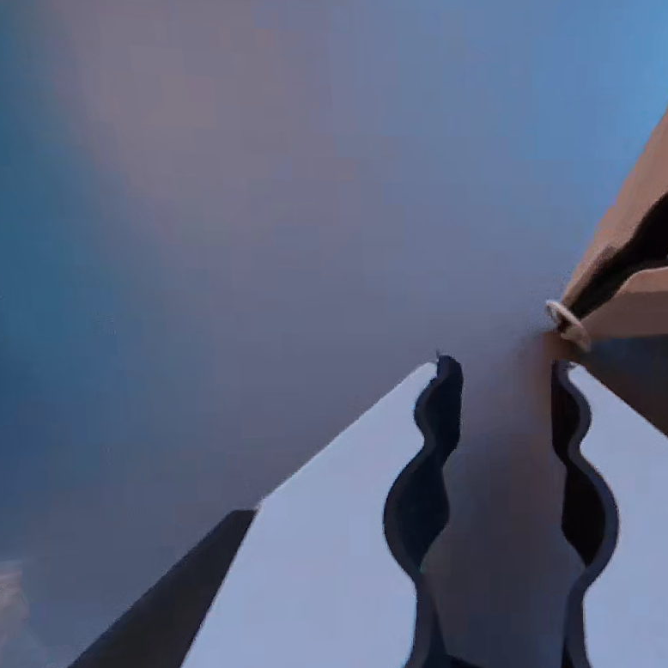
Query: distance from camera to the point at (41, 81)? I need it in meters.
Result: 0.209 m
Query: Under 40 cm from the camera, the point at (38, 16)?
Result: yep
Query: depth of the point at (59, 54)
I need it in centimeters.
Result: 21.3 cm
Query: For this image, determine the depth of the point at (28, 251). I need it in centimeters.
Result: 18.8 cm
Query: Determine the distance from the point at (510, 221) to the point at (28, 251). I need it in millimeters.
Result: 113 mm
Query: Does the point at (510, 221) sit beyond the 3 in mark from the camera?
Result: yep
